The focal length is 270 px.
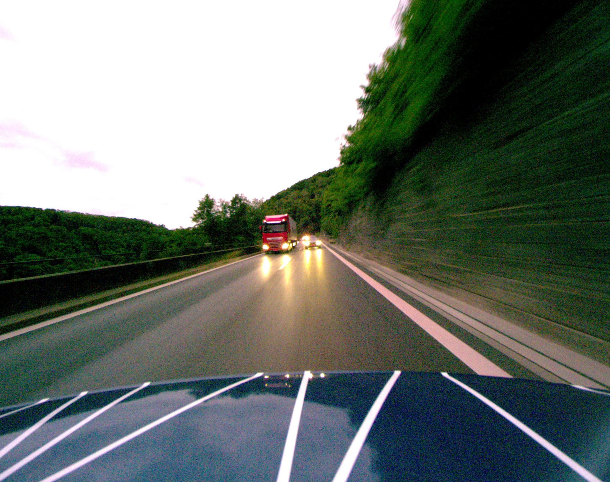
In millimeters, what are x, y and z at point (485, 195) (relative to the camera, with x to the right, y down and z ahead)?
(3640, -922, 5324)

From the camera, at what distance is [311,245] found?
31765 mm

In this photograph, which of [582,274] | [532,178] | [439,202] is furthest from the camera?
[439,202]

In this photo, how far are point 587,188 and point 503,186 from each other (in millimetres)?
1667

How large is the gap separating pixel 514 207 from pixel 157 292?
9846mm

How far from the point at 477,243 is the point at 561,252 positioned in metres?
1.83

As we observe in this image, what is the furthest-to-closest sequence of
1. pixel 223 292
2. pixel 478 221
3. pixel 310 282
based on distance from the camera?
pixel 310 282 → pixel 223 292 → pixel 478 221

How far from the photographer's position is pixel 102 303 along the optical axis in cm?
715

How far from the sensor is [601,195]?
3.12m

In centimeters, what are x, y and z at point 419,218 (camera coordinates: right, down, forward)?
(371, -72, 860)

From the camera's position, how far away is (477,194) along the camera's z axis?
561 centimetres

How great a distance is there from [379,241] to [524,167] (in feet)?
28.8

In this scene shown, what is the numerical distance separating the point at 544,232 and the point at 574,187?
68cm

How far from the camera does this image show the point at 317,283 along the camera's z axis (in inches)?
363

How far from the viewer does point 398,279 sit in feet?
28.9

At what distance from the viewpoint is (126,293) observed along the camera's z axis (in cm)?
829

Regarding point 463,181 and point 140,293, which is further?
point 140,293

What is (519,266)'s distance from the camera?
4.11 meters

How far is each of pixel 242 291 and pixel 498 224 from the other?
6888 mm

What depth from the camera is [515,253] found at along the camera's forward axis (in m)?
4.25

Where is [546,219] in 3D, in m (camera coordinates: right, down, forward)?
(3.47, -0.31, 3.80)

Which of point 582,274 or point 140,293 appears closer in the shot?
point 582,274
